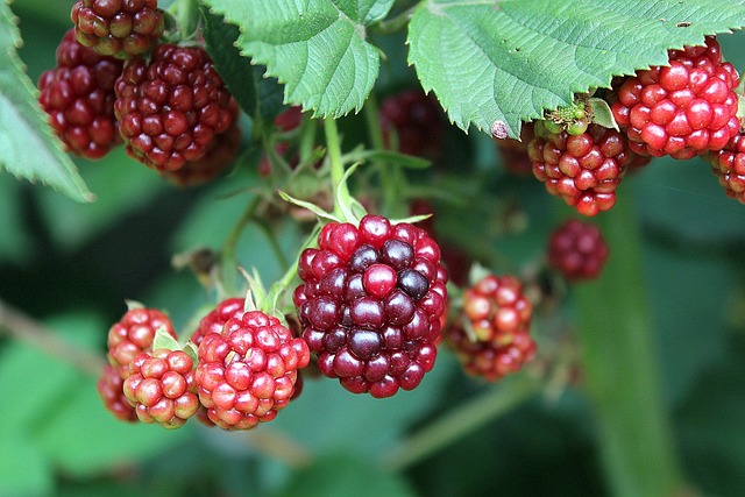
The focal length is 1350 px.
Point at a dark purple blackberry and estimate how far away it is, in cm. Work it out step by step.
Pixel: (373, 304)
Endpoints: (366, 215), (380, 395)
Apparent size = √((380 − 366)² + (395 − 215)²) = 181 px
Physical size ≈ 2.2 cm
Depth = focal length × physical size ÷ apparent size = 1350 × 2.2 ÷ 181 = 16.4 cm
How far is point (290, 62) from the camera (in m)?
0.168
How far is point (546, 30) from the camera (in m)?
0.178
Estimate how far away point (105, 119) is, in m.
0.188
